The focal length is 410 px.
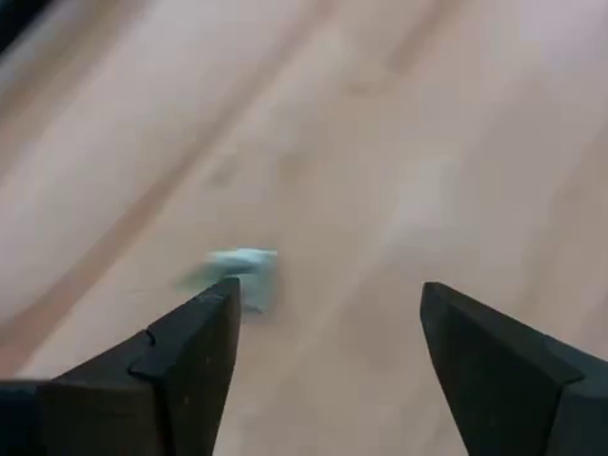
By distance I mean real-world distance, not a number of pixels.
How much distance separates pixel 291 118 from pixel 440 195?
0.078 meters

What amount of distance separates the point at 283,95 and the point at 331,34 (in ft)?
0.128

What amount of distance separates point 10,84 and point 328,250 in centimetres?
16.2

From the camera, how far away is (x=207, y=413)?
0.277 ft

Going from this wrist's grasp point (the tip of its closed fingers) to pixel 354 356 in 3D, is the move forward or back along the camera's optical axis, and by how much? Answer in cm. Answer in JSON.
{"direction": "forward", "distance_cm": 7.0}

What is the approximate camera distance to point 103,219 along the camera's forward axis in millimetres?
179

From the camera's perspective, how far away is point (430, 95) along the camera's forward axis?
19.7cm

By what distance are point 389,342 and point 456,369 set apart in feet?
0.305

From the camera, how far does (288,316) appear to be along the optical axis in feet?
0.589

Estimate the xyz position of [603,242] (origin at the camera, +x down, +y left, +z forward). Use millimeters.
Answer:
(7, -142, 194)

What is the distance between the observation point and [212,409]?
0.087 metres

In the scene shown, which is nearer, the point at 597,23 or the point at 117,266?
the point at 117,266

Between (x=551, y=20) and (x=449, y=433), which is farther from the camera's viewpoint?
(x=551, y=20)

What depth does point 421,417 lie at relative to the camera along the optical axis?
0.178 m

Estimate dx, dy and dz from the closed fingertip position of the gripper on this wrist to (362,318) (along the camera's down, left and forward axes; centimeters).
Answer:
(2.0, -1.7, 7.2)

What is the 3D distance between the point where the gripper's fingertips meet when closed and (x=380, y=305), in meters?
0.079

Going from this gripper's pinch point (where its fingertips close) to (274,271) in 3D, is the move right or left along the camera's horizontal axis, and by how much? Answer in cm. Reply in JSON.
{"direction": "left", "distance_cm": 2.2}

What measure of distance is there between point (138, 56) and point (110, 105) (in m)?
0.027

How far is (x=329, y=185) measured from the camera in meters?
0.188

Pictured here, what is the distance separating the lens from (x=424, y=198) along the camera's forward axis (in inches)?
7.50

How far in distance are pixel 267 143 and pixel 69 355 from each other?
12.5cm

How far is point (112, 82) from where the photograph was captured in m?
0.187

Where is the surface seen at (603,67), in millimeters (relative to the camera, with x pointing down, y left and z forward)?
(-80, -150, 205)

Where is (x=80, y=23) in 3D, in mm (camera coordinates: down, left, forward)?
(-95, 104, 189)
